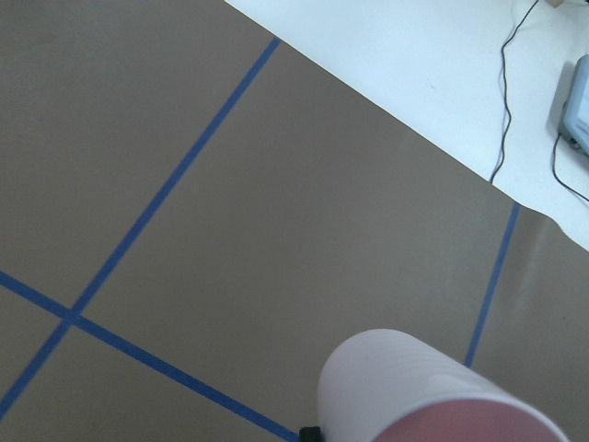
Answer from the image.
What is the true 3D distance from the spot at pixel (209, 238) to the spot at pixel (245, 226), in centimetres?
Close to 4 cm.
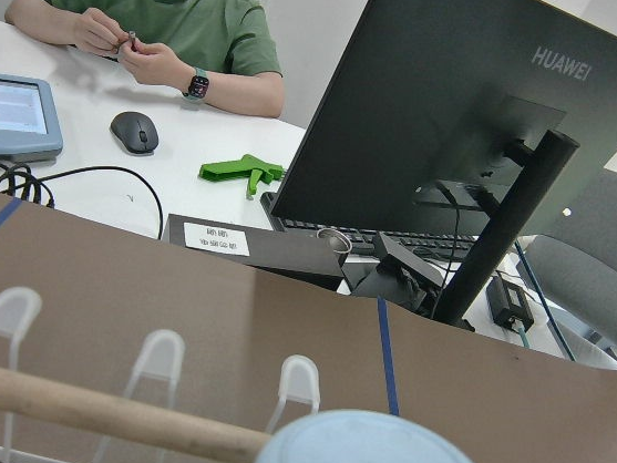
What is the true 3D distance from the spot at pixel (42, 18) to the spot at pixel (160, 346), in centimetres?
Close to 105 cm.
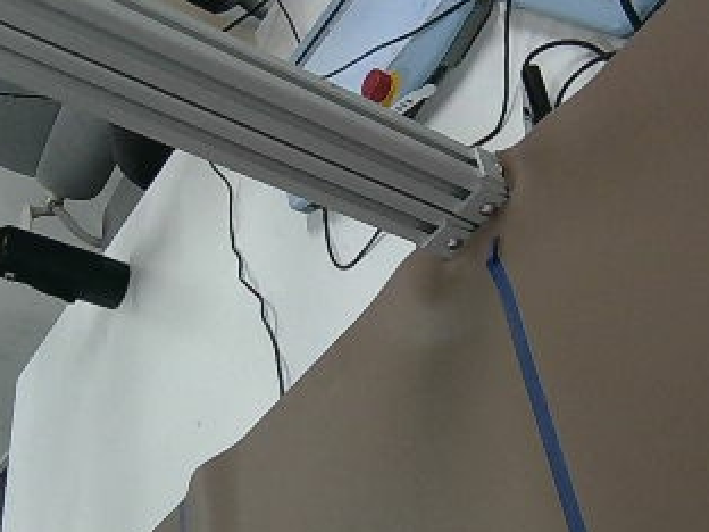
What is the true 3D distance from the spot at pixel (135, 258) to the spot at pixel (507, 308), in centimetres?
Close to 97 cm.
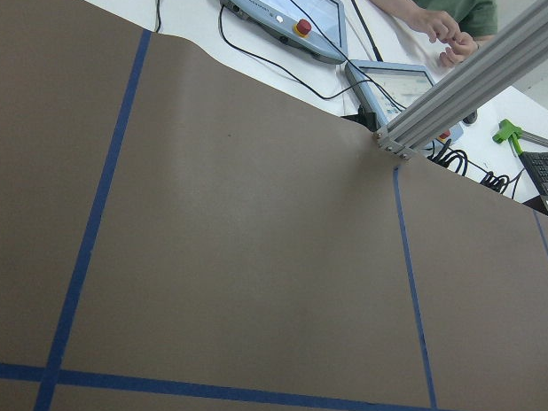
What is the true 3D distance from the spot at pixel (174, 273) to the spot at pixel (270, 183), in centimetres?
Close to 17 cm.
